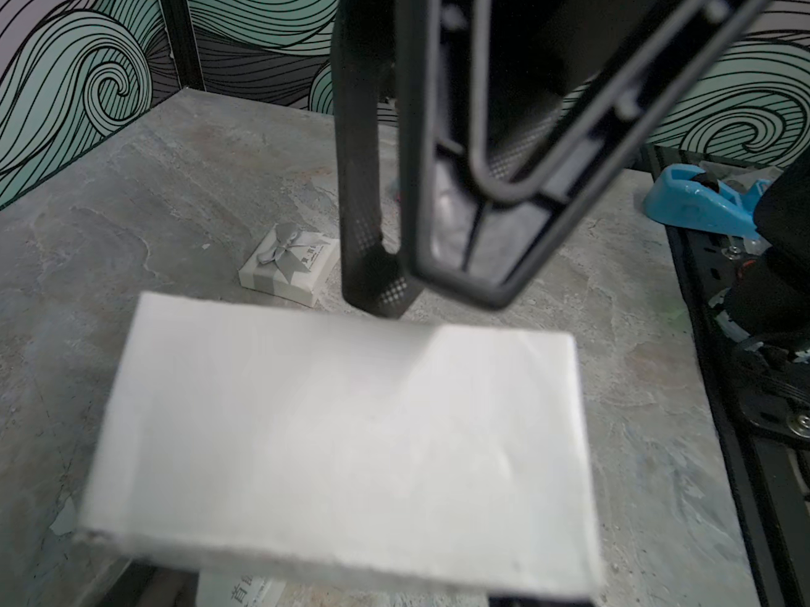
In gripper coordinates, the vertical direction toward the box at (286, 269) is down.
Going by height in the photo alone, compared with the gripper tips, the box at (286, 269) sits higher.
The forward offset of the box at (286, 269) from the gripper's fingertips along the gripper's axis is 284 millimeters.
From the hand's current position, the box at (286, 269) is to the left.
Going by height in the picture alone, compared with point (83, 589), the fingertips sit higher.
